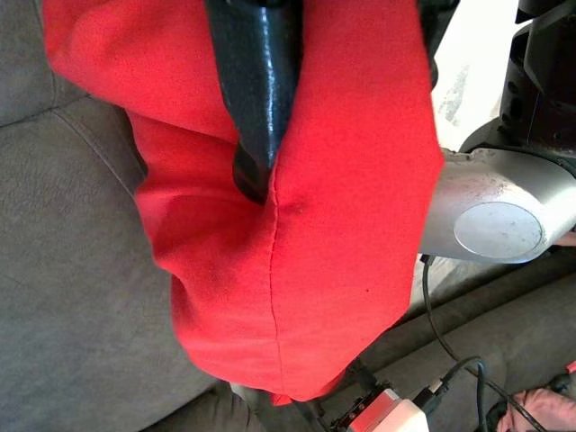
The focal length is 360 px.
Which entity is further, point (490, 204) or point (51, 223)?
point (51, 223)

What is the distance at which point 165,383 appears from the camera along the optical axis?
51.5 cm

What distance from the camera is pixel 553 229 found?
24.0 centimetres

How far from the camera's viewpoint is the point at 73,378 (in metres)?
0.42

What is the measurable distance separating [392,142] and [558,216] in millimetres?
240

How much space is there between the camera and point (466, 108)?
1.03 m

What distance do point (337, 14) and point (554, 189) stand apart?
0.24 metres

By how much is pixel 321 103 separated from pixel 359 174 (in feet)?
0.04

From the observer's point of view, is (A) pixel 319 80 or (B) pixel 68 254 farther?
(B) pixel 68 254

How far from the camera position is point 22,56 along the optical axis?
11.25 inches

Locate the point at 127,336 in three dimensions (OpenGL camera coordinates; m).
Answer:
(-0.200, -0.150, -0.434)

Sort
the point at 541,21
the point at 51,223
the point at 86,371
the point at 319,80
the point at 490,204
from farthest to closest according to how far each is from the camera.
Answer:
the point at 86,371 > the point at 51,223 > the point at 490,204 > the point at 541,21 > the point at 319,80

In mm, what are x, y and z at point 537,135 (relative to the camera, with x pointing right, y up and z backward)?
(164, 52, -235)

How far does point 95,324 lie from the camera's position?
40.1cm

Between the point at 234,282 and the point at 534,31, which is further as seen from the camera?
the point at 534,31

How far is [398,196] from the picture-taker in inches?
2.62

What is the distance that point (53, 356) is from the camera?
0.39 metres

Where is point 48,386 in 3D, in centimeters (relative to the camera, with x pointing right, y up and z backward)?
(-28.0, -20.0, -40.9)

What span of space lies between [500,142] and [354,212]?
0.26 metres

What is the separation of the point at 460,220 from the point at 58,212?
13.91 inches

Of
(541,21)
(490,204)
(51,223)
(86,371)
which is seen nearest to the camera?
(541,21)

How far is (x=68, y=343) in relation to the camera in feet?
1.29
